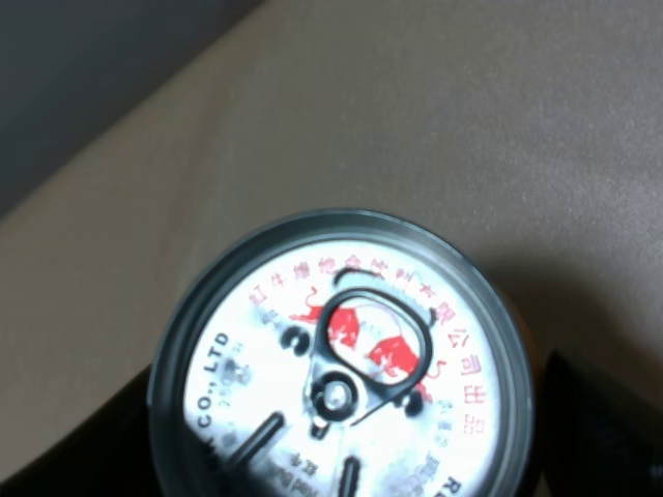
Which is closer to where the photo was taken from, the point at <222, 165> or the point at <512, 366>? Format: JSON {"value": "point at <512, 366>"}
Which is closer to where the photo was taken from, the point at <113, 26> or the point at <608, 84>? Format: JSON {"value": "point at <608, 84>"}
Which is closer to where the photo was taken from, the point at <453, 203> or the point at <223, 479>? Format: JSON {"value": "point at <223, 479>"}
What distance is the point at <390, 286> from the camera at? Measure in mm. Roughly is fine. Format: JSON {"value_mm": 104}
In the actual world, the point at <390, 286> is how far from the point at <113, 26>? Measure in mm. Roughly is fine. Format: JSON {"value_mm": 194}
